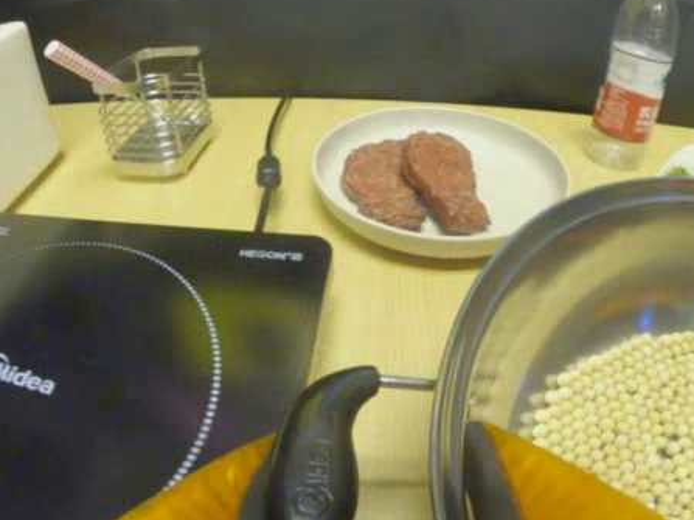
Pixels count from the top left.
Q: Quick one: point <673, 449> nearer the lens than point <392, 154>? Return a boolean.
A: true
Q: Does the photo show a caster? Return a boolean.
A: false
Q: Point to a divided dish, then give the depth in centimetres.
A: I can't answer that: there isn't a divided dish in the photo.
